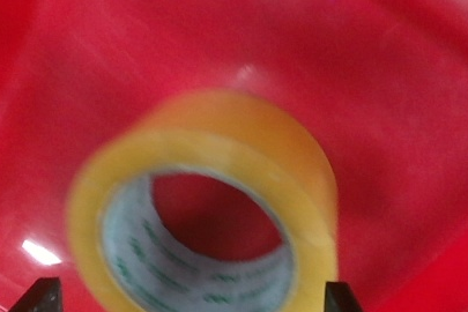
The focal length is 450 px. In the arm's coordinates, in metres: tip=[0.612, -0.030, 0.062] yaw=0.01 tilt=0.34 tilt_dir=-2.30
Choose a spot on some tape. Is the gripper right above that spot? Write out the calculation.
Tape: pixel (213, 311)
Spot straight below the gripper: (233, 205)
Gap right in the picture ≈ -0.001 m
Gap up in the picture ≈ -0.035 m
Picture right, in the arm's axes = (cos(yaw), sin(yaw)) = (cos(0.01), sin(0.01)) = (1.000, 0.010)
Picture up, in the arm's axes = (-sin(yaw), cos(yaw)) = (-0.010, 1.000)
Move = gap right × picture right + gap up × picture up = -0.001 × (1.000, 0.010) + (-0.035) × (-0.010, 1.000) = (-0.001, -0.035) m
New position = tip + move = (0.612, -0.030) + (-0.001, -0.035) = (0.611, -0.065) m
Distance to move = √((-0.001)² + (-0.035)²) = 0.035 m
Lined up (within 0.02 m)? 0.035 ≥ 0.02, so no
